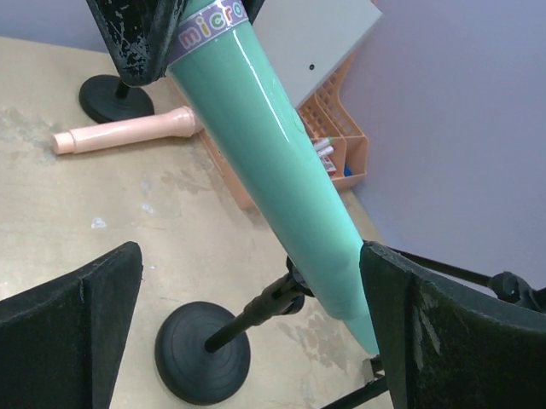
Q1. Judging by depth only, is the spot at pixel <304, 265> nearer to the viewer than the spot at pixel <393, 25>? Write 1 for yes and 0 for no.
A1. 1

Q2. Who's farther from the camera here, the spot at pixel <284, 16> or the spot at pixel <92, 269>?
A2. The spot at pixel <284, 16>.

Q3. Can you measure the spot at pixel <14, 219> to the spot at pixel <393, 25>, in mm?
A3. 714 millimeters.

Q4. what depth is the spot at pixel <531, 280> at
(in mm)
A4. 608 millimeters.

